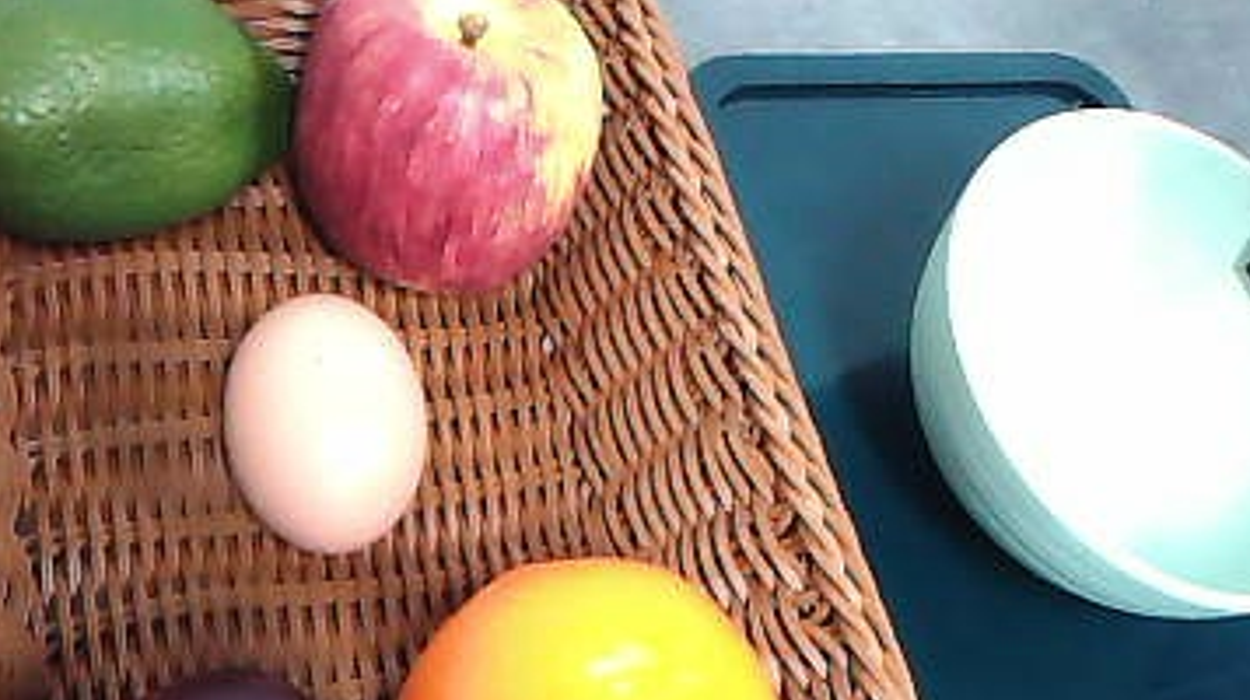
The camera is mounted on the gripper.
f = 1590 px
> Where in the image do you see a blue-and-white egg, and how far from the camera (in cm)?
I can't answer that: there isn't a blue-and-white egg in the photo.
